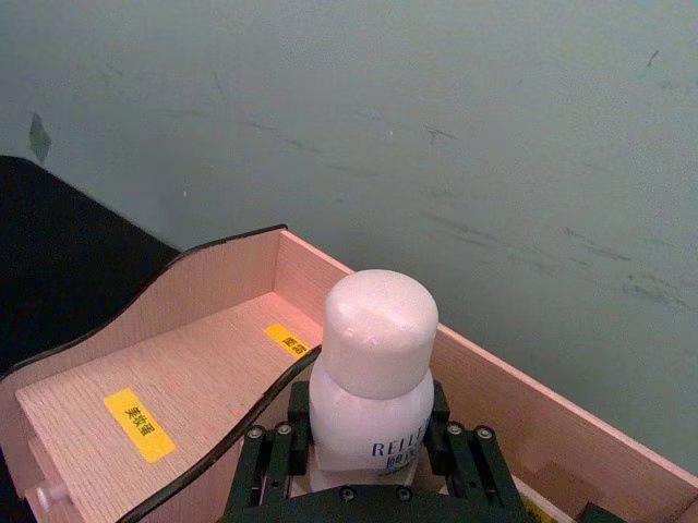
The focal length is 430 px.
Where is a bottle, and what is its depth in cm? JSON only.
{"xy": [372, 381], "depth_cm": 12.4}
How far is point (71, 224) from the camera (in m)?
0.535
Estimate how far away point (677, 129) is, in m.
0.226
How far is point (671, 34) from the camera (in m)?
0.215
